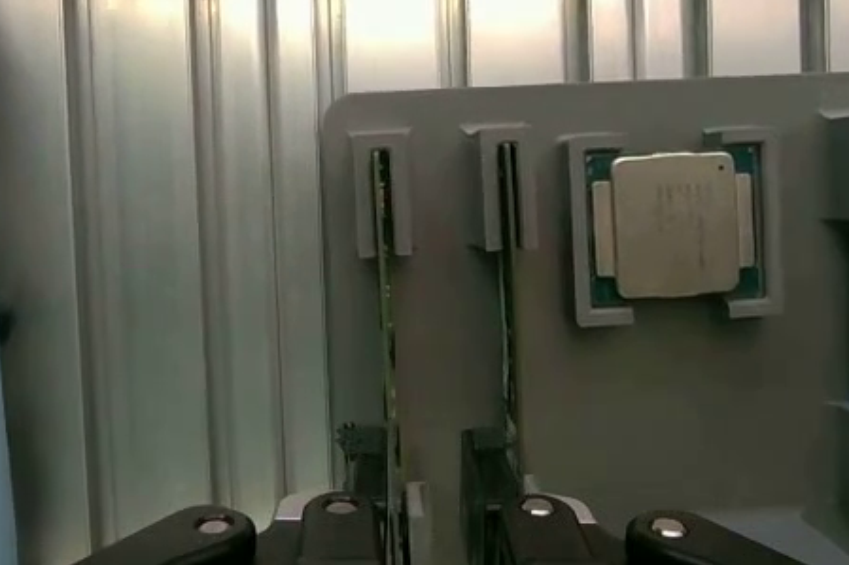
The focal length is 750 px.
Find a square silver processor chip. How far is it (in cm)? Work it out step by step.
Pixel: (674, 199)
Edge pixels: (671, 153), (679, 294)
Apparent size = √((679 - 671)² + (294 - 153)²) = 141 px
True size ≈ 4.3 cm
Depth = focal length · true size / apparent size = 750 · 4.3 / 141 = 22.9 cm
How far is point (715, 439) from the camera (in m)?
0.24
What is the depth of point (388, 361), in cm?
21.2
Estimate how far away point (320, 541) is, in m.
0.10
